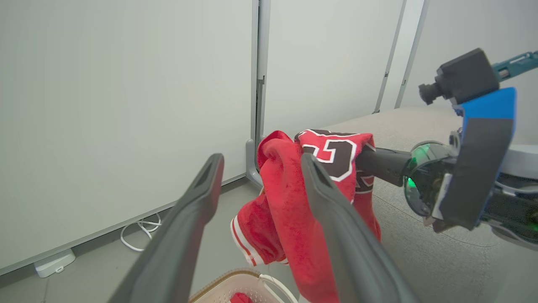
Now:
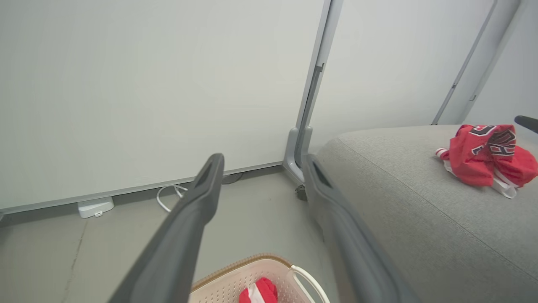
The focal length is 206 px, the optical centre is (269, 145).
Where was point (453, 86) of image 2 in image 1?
[385, 74]
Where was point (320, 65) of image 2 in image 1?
[261, 78]
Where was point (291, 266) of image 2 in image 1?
[260, 275]
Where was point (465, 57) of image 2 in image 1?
[391, 48]
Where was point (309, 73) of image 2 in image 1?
[253, 86]
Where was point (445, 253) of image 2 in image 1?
[385, 231]
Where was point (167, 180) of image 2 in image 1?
[130, 218]
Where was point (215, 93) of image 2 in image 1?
[161, 122]
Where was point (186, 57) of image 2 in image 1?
[123, 93]
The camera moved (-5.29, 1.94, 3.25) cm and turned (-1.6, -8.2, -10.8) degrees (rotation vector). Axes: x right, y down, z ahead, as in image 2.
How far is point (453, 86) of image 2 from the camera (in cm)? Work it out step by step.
Same point in image 1: (385, 74)
Lens distortion: too large to triangulate
Depth ≈ 122.6 cm
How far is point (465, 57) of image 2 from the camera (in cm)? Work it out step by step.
Same point in image 1: (391, 48)
Lens distortion: too large to triangulate
Depth ≈ 114.4 cm
